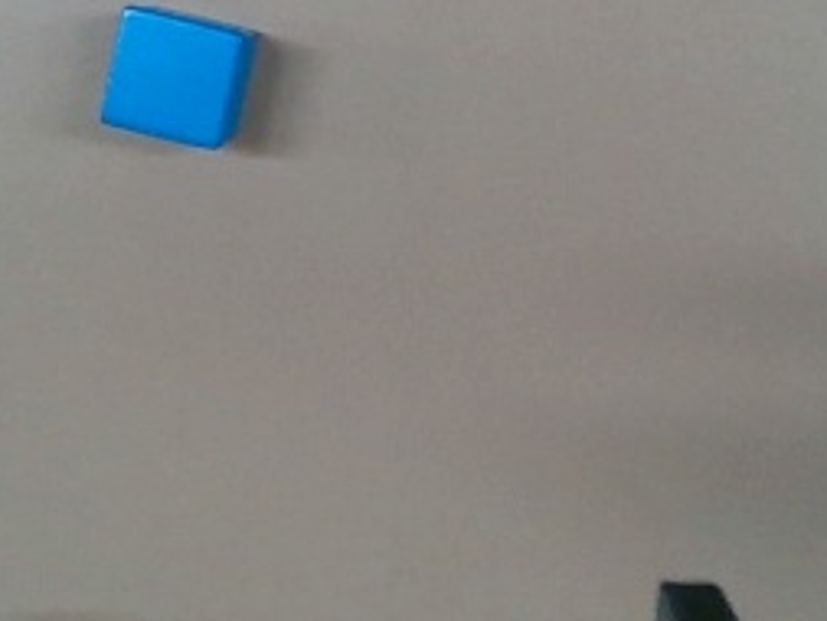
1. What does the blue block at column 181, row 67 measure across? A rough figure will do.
2 inches
